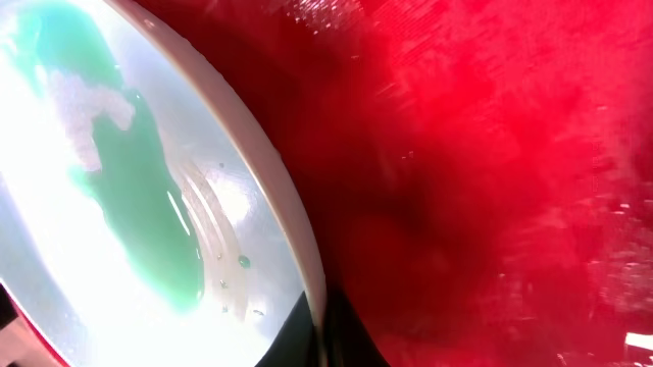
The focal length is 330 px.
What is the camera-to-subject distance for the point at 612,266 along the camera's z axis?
0.062 m

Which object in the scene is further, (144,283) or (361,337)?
(144,283)

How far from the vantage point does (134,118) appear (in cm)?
9.9

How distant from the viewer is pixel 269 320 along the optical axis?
0.353 feet

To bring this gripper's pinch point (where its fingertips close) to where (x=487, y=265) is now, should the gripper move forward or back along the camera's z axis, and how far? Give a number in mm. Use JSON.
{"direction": "back", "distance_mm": 22}

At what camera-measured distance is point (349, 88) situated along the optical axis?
7.1cm

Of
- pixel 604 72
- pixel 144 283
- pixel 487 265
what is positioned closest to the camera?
pixel 604 72

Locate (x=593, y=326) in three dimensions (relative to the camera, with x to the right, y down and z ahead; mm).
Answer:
(56, 30, 68)

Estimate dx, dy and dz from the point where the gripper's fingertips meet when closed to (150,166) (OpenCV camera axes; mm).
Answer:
(-55, -40, 10)

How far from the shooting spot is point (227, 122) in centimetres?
8.0

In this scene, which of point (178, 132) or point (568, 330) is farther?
point (178, 132)

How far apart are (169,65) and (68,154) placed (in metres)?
0.072

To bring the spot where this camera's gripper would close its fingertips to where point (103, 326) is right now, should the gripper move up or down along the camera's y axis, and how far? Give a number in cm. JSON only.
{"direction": "down", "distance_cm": 3.3}

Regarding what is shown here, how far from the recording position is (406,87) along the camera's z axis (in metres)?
0.066

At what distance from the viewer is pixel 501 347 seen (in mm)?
79

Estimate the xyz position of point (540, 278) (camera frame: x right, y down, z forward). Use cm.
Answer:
(4.5, 2.0, 6.9)

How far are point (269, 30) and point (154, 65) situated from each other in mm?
35

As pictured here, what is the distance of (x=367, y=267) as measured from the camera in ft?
0.287

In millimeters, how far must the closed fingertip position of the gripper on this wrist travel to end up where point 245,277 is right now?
27

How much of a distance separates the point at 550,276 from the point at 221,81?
3.42 inches

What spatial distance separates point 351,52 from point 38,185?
0.498ft

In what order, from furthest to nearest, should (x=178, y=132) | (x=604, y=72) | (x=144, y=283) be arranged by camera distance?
1. (x=144, y=283)
2. (x=178, y=132)
3. (x=604, y=72)

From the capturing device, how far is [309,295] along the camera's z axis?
80mm

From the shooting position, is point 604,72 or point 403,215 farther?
point 403,215

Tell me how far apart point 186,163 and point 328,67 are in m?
0.052

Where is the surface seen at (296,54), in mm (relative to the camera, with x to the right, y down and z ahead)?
(-6, -28, 74)
